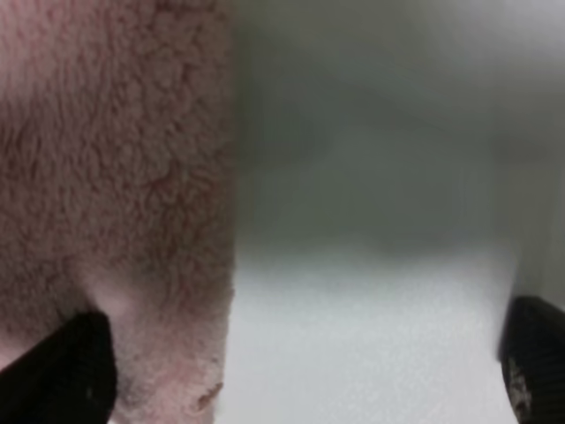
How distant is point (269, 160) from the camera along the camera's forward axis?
95mm

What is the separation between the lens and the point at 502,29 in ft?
0.271

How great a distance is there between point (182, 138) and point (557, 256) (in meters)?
0.073

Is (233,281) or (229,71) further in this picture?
(233,281)

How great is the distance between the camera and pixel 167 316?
0.370 feet

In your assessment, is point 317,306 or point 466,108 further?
point 317,306

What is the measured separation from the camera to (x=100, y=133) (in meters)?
0.094

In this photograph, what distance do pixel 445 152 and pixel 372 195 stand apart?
0.015m

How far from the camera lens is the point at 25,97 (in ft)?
0.309

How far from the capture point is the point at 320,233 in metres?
0.103

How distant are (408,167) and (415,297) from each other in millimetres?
30

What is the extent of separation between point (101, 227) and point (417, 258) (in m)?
0.061

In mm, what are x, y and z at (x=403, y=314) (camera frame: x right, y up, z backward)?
(25, -22, -112)

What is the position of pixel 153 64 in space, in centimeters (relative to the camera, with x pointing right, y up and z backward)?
(-2.1, 2.4, -8.8)

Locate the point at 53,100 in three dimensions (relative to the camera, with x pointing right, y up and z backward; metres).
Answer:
(-0.039, 0.019, -0.093)

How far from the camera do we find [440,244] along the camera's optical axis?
10.3cm

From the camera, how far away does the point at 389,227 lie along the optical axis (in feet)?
0.333

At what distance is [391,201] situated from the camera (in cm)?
9.8

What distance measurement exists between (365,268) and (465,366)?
0.034 m

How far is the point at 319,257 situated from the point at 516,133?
42 millimetres
